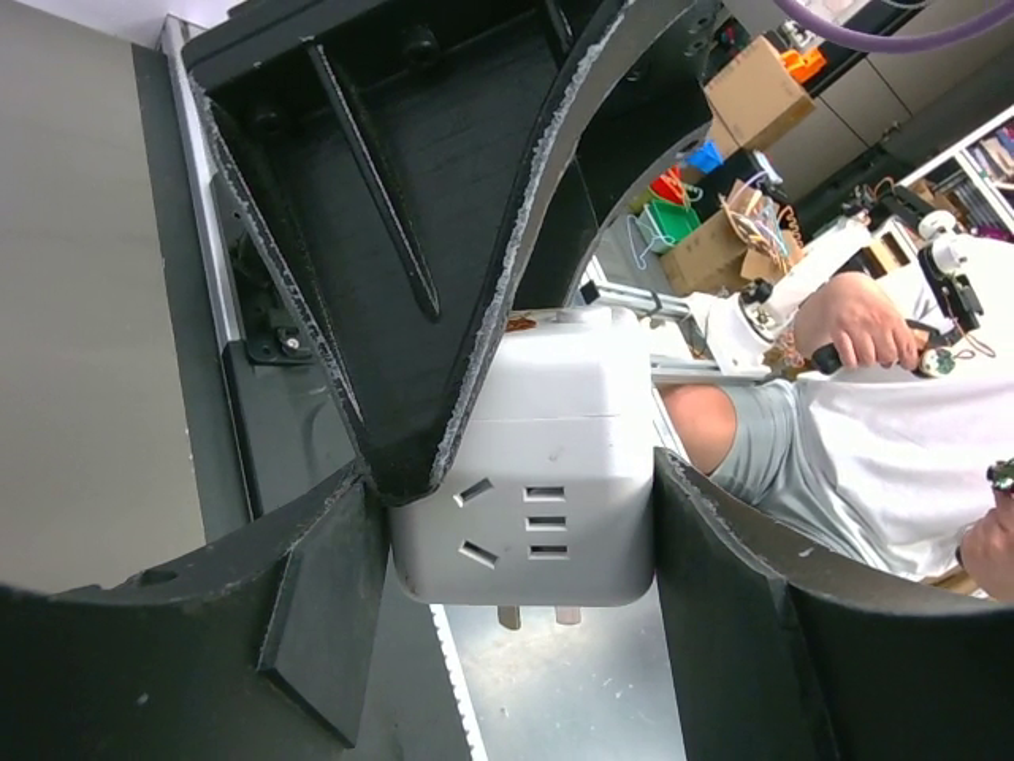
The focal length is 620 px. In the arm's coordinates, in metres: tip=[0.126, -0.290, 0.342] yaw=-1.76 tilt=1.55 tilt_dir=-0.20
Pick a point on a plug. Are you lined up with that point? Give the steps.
Plug: pixel (531, 476)
Where the gripper would land, going straight down: (518, 461)
Error right in the picture: about -0.013 m, after correcting for the viewing angle (in raw pixels, the point is right of the landing spot)
Error up in the picture: about -0.019 m
Picture right, in the arm's axes = (cos(yaw), sin(yaw)) = (cos(-1.76), sin(-1.76)) = (-0.188, -0.982)
Picture up, in the arm's axes = (-sin(yaw), cos(yaw)) = (0.982, -0.188)
Move = error right * picture right + error up * picture up = -0.013 * (-0.188, -0.982) + (-0.019) * (0.982, -0.188) = (-0.016, 0.016) m
Goal = tip + move = (0.126, -0.290) + (-0.016, 0.016) = (0.110, -0.274) m
Length of the move = sqrt((-0.016)^2 + 0.016^2) = 0.023 m
Lined up (within 0.02 m)? 0.023 >= 0.02, so no
